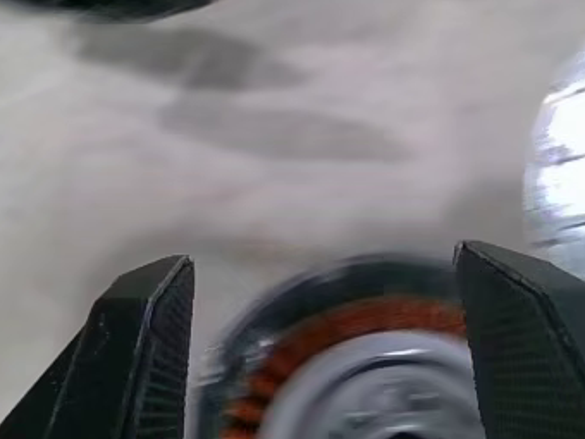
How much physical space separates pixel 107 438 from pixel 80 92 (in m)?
0.180

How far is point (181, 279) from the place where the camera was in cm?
10.1

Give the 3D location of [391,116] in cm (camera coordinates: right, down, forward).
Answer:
(3.1, -3.3, 21.8)

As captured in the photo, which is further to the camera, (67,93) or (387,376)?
(67,93)

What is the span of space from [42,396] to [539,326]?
5.4 cm

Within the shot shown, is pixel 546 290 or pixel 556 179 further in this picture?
pixel 556 179

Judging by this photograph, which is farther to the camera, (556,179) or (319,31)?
(319,31)

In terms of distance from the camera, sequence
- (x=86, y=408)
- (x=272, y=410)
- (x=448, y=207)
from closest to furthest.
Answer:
(x=86, y=408) → (x=272, y=410) → (x=448, y=207)

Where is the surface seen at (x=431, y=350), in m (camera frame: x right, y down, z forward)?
(0.029, 0.028, 0.148)

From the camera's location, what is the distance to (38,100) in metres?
0.223

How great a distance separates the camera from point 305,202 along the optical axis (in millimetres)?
201

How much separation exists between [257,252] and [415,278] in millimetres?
53

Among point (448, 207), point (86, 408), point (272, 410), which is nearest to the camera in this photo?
point (86, 408)

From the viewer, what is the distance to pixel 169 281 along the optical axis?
92 millimetres

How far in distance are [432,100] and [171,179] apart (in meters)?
0.087

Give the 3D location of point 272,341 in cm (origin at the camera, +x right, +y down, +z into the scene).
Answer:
(-0.4, 2.7, 14.9)

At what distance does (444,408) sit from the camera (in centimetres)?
14.1

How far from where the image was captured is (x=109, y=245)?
0.634 ft

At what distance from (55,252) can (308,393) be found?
0.297 feet

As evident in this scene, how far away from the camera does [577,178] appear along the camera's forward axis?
5.85 inches

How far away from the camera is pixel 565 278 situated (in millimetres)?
85

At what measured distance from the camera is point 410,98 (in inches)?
8.71

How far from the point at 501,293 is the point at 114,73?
6.84 inches
